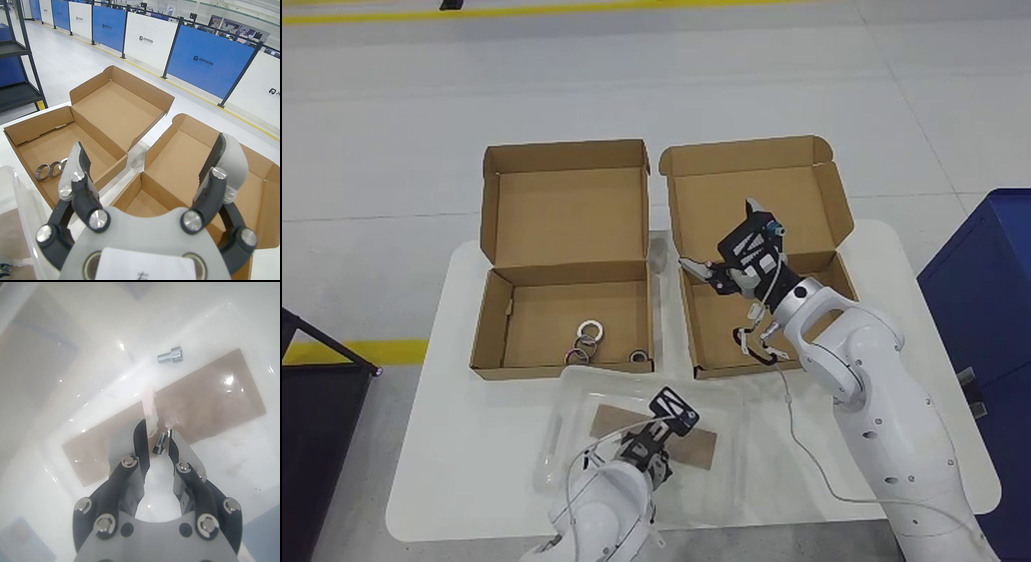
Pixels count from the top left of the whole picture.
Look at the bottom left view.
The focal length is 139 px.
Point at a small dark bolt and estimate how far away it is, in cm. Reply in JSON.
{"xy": [159, 443], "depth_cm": 13.5}
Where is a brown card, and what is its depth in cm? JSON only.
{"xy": [215, 397], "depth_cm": 12.5}
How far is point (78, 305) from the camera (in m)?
0.137
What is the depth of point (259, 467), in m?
0.128
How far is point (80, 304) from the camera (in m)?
0.136
